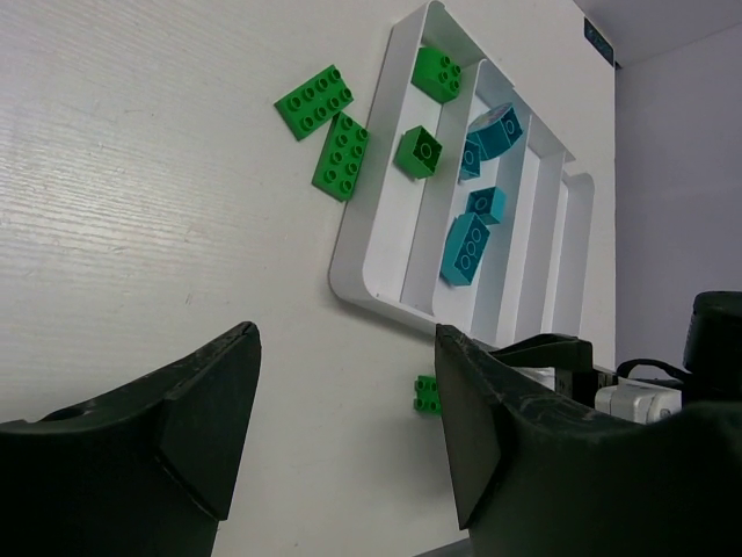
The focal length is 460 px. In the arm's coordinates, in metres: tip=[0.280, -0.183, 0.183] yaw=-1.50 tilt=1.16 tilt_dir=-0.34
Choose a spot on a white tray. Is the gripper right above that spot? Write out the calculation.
White tray: at (526, 289)
Spot straight below the gripper: (166, 334)
Gap right in the picture ≈ 0.388 m
Gap up in the picture ≈ 0.052 m
Picture right, in the arm's axes = (cos(yaw), sin(yaw)) = (cos(-1.50), sin(-1.50)) = (0.071, -0.997)
Picture up, in the arm's axes = (-sin(yaw), cos(yaw)) = (0.997, 0.071)
Move = gap right × picture right + gap up × picture up = 0.388 × (0.071, -0.997) + 0.052 × (0.997, 0.071) = (0.079, -0.383) m
Target = tip + move = (0.280, -0.183) + (0.079, -0.383) = (0.359, -0.566) m
Distance to move = √(0.079² + (-0.383)²) = 0.391 m
Lined up (within 0.02 m)? 0.391 ≥ 0.02, so no
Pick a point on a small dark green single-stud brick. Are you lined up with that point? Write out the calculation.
Small dark green single-stud brick: at (419, 153)
Spot straight below the gripper: (166, 334)
Gap right in the picture ≈ 0.193 m
Gap up in the picture ≈ 0.156 m
Picture right, in the arm's axes = (cos(yaw), sin(yaw)) = (cos(-1.50), sin(-1.50)) = (0.071, -0.997)
Picture up, in the arm's axes = (-sin(yaw), cos(yaw)) = (0.997, 0.071)
Move = gap right × picture right + gap up × picture up = 0.193 × (0.071, -0.997) + 0.156 × (0.997, 0.071) = (0.169, -0.181) m
Target = tip + move = (0.280, -0.183) + (0.169, -0.181) = (0.449, -0.364) m
Distance to move = √(0.169² + (-0.181)²) = 0.248 m
Lined up (within 0.02 m)? 0.248 ≥ 0.02, so no
